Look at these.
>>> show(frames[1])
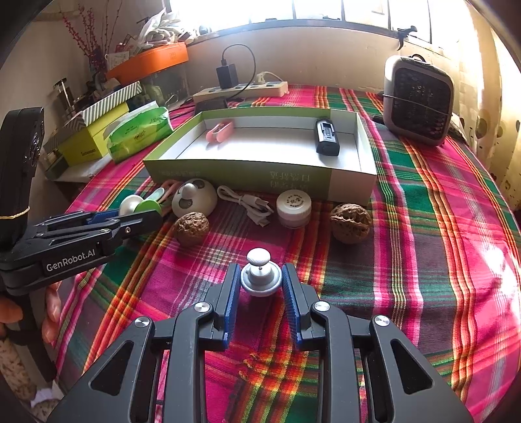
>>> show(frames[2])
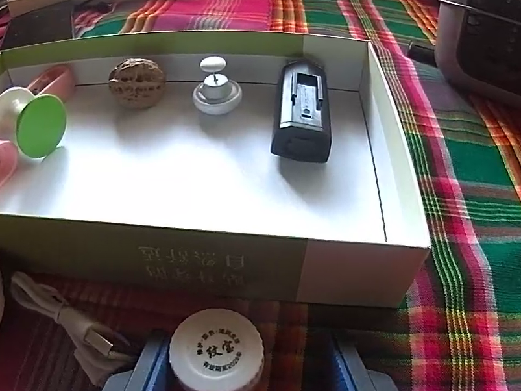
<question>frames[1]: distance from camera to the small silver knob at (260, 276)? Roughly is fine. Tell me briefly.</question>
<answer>Approximately 11 cm.</answer>
